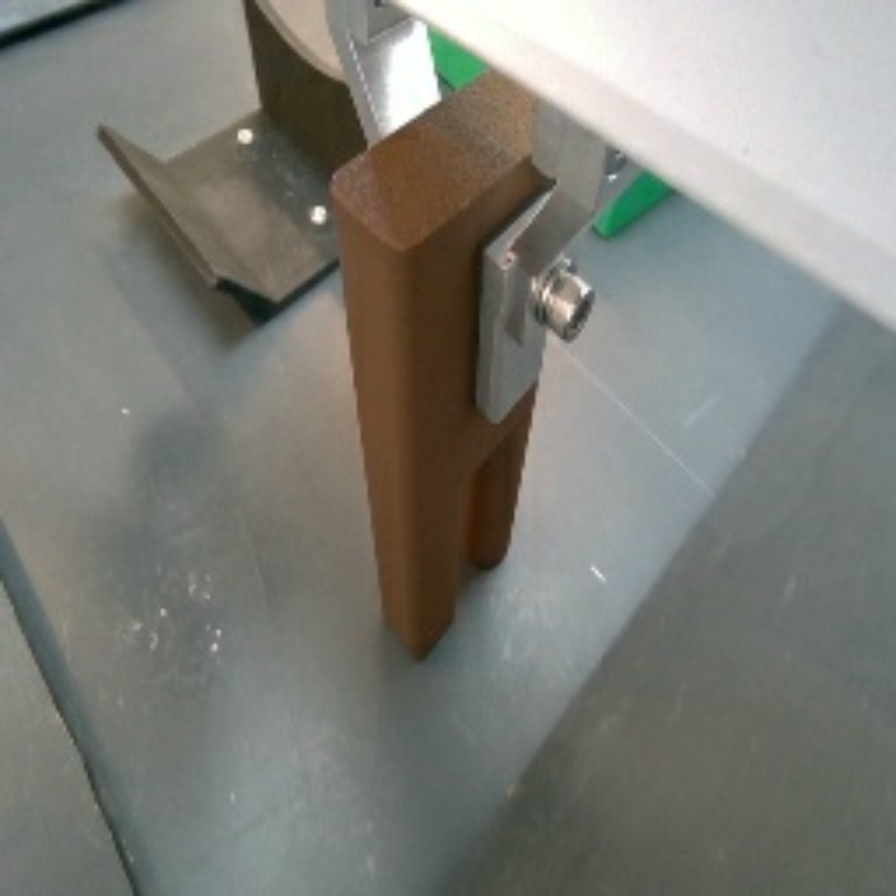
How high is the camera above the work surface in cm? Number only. 21.7
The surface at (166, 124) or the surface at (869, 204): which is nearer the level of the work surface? surface at (166, 124)
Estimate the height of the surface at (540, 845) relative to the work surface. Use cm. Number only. 2.6
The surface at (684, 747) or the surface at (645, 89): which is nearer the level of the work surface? surface at (684, 747)
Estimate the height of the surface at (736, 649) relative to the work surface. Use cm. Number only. 4.3
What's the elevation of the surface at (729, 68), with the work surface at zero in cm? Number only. 18.6
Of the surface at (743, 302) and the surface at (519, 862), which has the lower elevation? surface at (743, 302)
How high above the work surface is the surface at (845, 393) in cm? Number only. 3.1
